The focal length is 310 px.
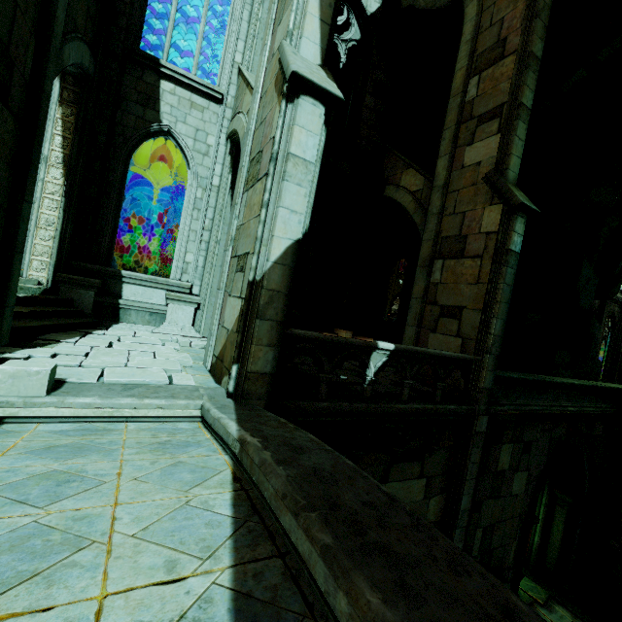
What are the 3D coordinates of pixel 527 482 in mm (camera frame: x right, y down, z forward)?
(6475, 5136, 9312)

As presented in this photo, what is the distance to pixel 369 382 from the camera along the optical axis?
20.1 ft

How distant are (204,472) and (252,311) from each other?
252cm

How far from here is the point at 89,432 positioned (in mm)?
3602

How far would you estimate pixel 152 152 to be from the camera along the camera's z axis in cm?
1616

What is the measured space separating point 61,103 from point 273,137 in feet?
21.2

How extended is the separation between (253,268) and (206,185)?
659cm

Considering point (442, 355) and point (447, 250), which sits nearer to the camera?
point (442, 355)

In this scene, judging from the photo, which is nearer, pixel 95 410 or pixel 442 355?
pixel 95 410

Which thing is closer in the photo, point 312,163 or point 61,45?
point 312,163

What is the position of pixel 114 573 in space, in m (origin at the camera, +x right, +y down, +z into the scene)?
(-1.00, 1.33, 1.57)

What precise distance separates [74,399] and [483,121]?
1089 cm

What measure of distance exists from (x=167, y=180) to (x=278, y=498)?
18.3 m

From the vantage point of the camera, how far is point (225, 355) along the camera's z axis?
5.62m

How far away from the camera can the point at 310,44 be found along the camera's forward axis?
5129 mm

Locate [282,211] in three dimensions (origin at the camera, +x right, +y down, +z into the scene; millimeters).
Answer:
(-438, -1521, 4750)

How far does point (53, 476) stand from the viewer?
2.40m

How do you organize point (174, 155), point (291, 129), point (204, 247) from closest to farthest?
point (291, 129) < point (204, 247) < point (174, 155)

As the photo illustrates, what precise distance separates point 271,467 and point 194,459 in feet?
3.92

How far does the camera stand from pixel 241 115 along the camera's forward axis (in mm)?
8258

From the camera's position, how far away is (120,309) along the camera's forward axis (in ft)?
28.7

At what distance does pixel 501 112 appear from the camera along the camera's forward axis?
805cm

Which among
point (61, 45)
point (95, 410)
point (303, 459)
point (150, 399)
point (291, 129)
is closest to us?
point (303, 459)
